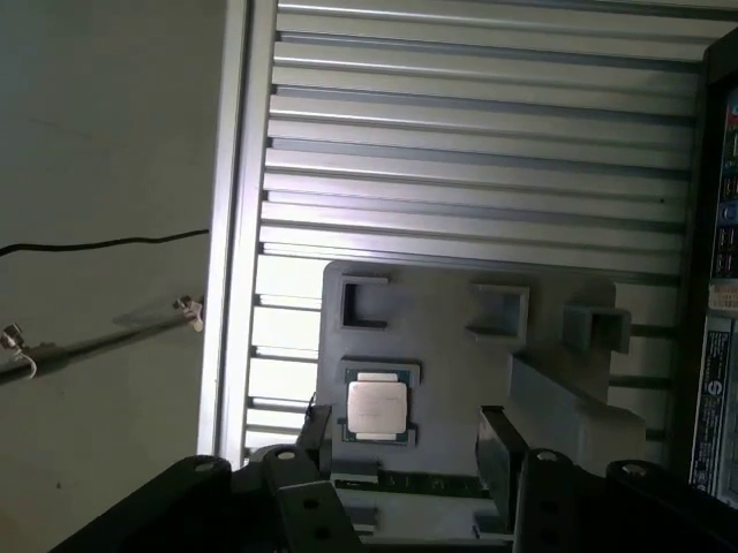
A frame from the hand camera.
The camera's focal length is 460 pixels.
> Depth-wise, the surface at 152,254 or the tray @ 461,369: which comes first?
The tray @ 461,369 is the nearer one.
> Estimate depth: the cpu @ 377,406.
Depth: 0.326 meters.
> Roughly how far is the surface at 441,468 from the cpu @ 377,406 in the actual scene?
My estimate is 0.072 meters.
